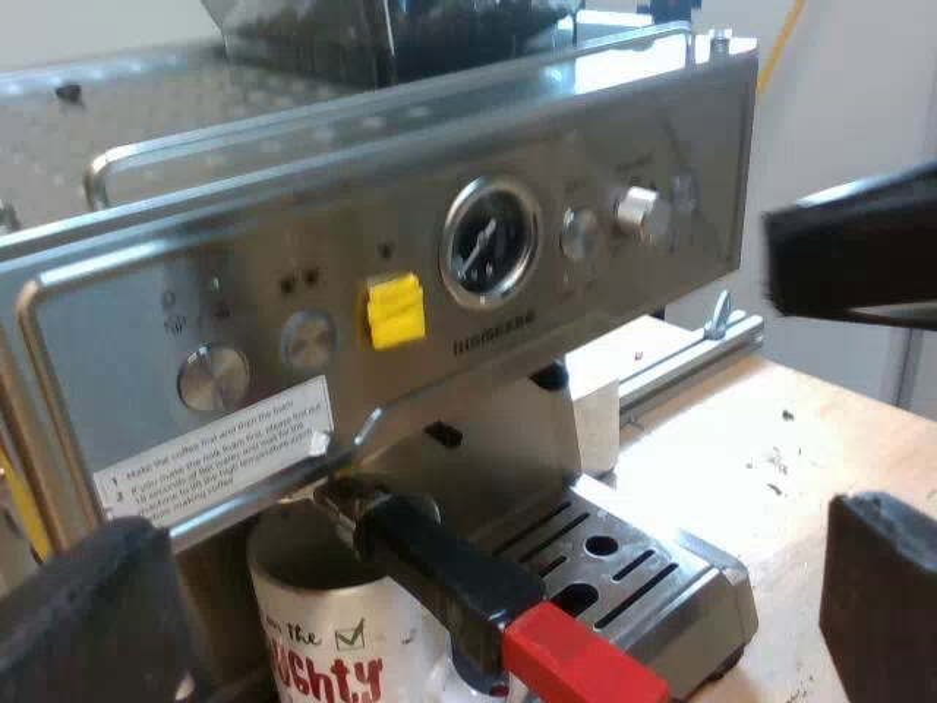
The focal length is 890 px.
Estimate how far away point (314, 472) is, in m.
0.270
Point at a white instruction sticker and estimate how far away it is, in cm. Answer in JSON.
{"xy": [186, 475], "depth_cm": 23.9}
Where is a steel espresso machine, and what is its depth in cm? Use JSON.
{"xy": [316, 281], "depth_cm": 24.8}
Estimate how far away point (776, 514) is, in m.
0.597
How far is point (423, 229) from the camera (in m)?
0.269
